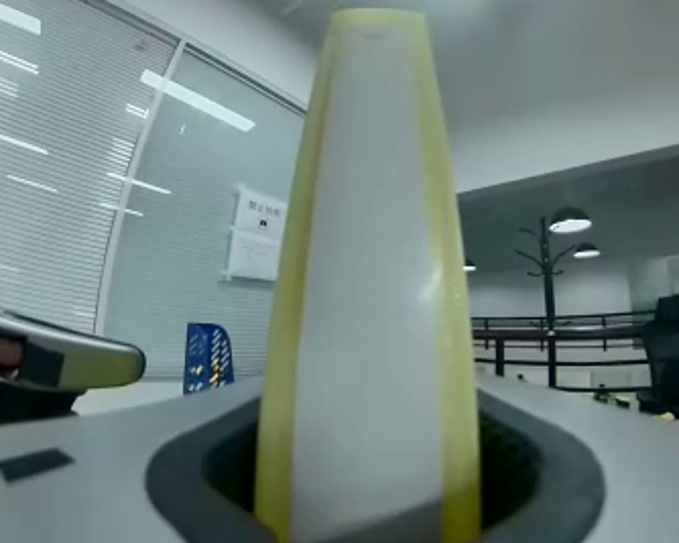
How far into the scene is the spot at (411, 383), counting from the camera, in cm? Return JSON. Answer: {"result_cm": 7.1}
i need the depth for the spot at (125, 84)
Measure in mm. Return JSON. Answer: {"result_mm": 1137}
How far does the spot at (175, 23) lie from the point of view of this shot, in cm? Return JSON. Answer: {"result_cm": 124.1}
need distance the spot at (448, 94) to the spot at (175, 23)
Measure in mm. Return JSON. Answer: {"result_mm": 2514}
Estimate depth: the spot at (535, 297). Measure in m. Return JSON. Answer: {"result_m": 4.968}
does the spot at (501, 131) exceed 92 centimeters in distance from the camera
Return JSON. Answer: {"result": true}
